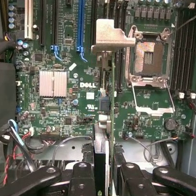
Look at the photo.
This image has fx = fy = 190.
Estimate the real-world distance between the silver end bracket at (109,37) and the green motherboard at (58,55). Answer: They're about 19.4 cm apart.
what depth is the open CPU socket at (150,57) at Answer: That's 32.3 cm.
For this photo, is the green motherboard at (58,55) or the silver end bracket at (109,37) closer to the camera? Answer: The silver end bracket.
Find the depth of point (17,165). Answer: Point (17,165) sits about 27.0 cm away.
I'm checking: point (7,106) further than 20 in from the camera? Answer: no
